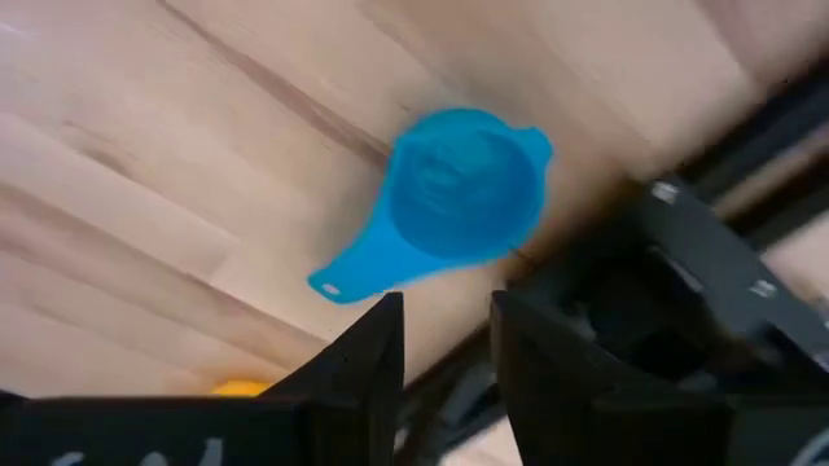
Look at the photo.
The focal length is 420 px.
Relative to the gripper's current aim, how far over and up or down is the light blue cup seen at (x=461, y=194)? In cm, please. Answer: Right 1.4 centimeters and up 0.2 centimeters
